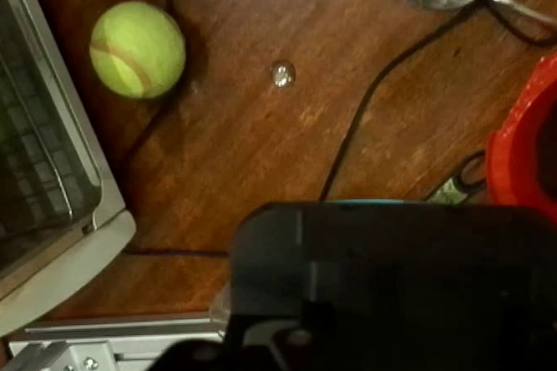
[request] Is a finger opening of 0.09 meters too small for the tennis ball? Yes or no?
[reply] No.
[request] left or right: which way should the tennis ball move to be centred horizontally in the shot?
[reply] Right.
